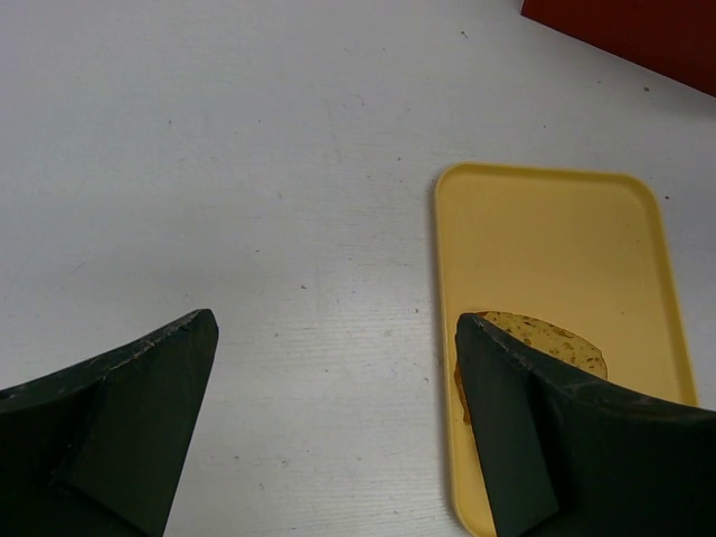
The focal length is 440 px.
Which one is farther, camera-wise: the point at (x=413, y=130) or the point at (x=418, y=484)?
the point at (x=413, y=130)
How far does the camera sit from the spot at (x=548, y=338)?
0.344 metres
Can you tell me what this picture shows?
Two dark gripper fingers hover over a scuffed pale surface with a yellow tray holding a browned, food-like item, and part of a dark red object shows in the top right corner.
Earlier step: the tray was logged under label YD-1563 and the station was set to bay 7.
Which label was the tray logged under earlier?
YD-1563
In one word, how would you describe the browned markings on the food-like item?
Spotted
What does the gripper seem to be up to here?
It seems to be picking up or putting down a food-like item at a tray.
